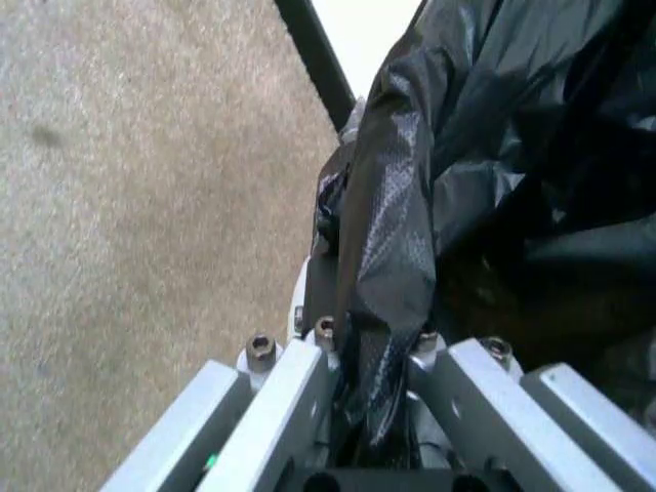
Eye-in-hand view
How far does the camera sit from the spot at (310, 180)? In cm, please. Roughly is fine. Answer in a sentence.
The distance between the lens and the spot at (310, 180) is 49 cm.

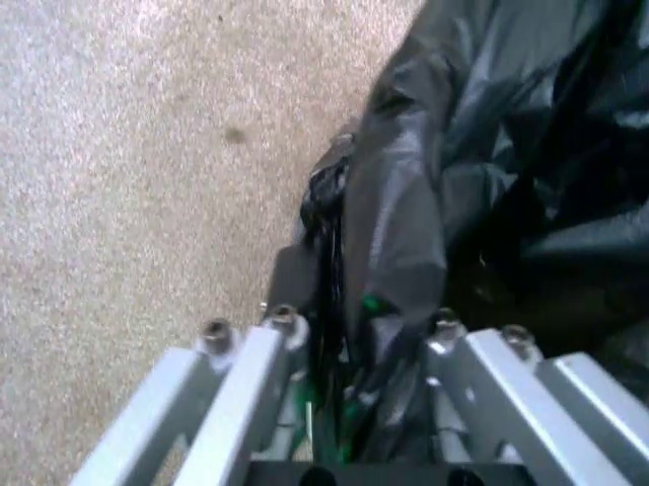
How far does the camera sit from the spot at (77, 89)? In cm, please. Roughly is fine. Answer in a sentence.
The distance between the lens and the spot at (77, 89) is 27 cm.

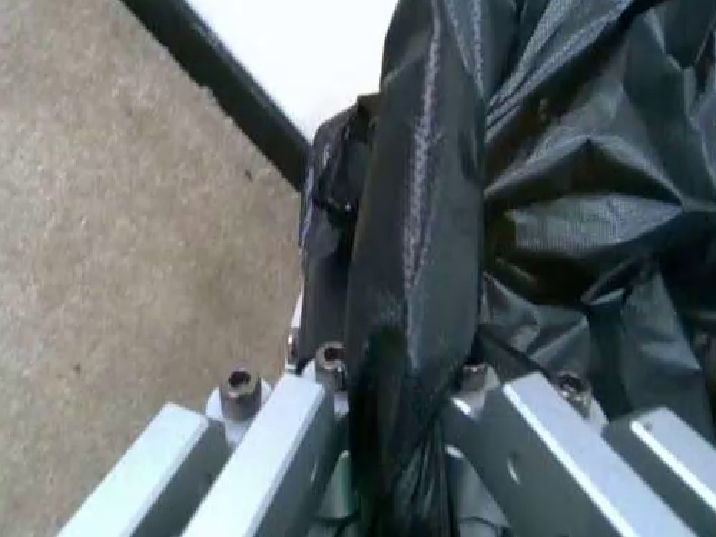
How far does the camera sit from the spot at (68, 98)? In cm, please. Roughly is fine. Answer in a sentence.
The distance between the lens and the spot at (68, 98) is 39 cm.

